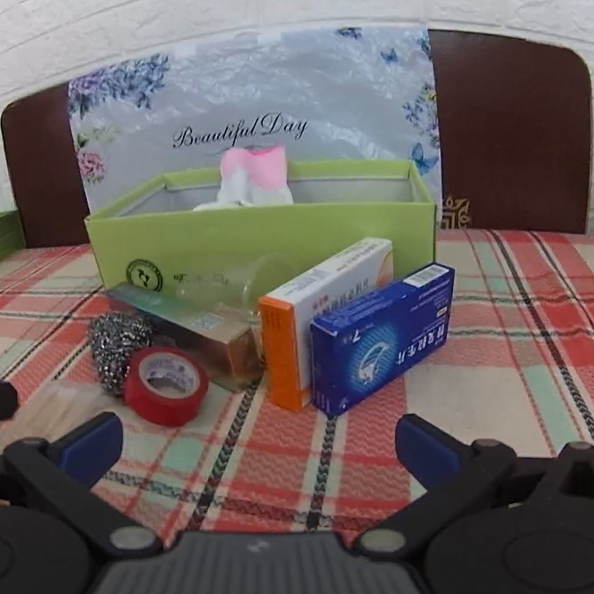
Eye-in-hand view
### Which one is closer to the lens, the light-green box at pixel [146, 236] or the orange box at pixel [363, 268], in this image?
The orange box

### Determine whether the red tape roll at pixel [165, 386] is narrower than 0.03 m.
Nope

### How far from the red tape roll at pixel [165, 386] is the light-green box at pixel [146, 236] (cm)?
14.6 cm

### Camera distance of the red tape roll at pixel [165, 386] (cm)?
22.9 cm

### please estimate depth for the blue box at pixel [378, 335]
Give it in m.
0.219 m

